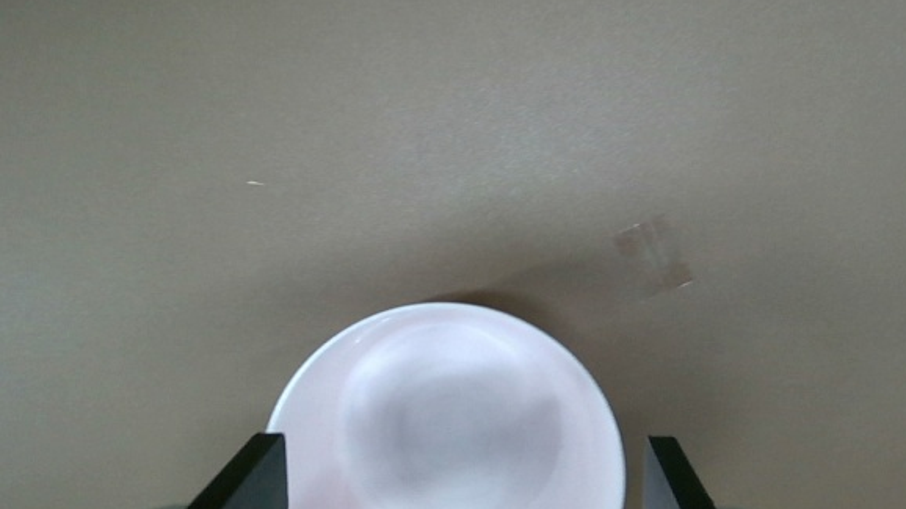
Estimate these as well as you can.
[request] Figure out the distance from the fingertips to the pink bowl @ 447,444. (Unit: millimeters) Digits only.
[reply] 83
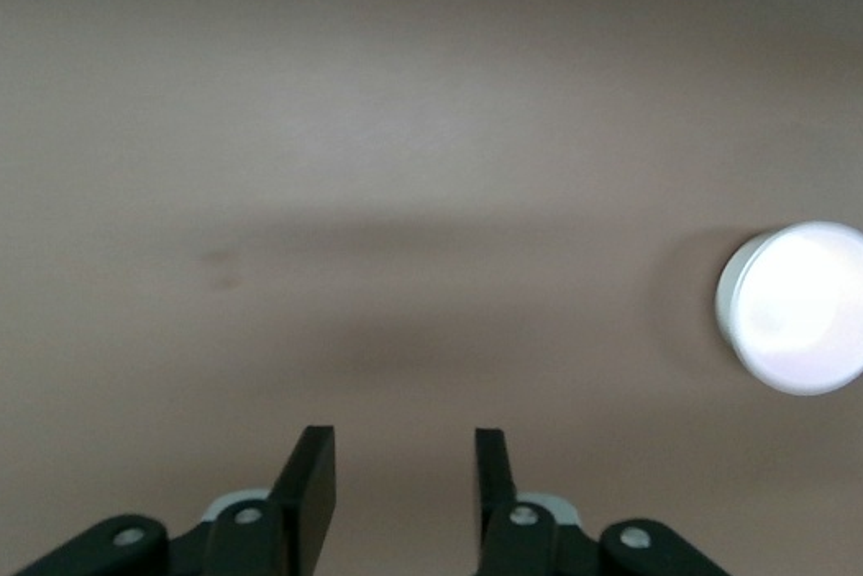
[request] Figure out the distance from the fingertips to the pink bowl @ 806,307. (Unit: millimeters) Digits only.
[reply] 443
